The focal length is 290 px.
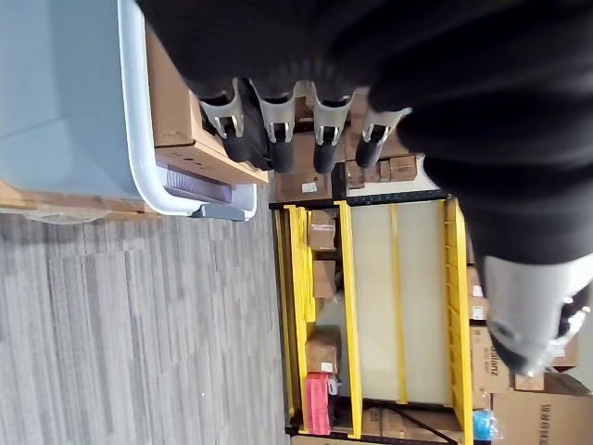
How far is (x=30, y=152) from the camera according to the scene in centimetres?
46.3

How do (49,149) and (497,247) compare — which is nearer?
(497,247)

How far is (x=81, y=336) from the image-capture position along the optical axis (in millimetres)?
723

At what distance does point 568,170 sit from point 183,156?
1.484 ft

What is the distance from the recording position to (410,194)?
1956 millimetres

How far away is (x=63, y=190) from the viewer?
1.503ft

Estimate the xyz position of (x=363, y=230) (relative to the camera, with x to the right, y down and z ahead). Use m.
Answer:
(0.492, -0.082, 2.274)

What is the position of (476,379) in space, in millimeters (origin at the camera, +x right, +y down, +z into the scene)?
(1140, 906, 1864)

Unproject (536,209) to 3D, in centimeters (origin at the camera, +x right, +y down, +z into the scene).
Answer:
(5.4, -0.7, 6.6)

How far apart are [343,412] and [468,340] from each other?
1.09 meters

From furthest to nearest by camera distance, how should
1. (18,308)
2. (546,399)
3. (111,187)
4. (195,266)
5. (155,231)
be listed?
(546,399), (195,266), (155,231), (18,308), (111,187)

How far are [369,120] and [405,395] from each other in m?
2.60

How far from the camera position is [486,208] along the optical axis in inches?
2.90

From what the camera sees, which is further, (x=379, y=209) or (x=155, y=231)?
(x=379, y=209)

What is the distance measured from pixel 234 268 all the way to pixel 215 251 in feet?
0.65

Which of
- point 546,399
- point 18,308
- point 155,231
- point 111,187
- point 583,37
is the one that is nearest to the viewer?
point 583,37

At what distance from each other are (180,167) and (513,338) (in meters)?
0.50

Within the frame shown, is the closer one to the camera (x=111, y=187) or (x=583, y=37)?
(x=583, y=37)

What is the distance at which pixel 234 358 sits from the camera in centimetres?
145.0

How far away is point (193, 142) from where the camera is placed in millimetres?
391

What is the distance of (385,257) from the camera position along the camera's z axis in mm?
2252

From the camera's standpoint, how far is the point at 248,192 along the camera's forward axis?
2.288 ft

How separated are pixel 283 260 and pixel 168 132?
172.6 cm
